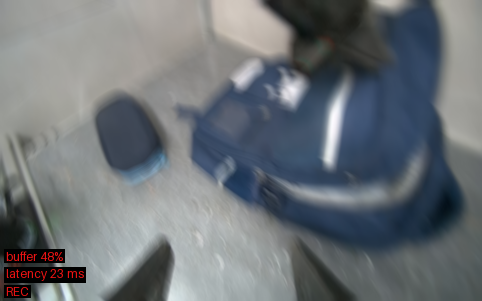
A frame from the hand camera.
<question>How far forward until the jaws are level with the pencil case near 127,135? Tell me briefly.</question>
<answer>Around 29 cm forward.</answer>
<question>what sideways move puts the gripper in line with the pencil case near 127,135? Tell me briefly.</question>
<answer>My estimate is 24 cm left.</answer>
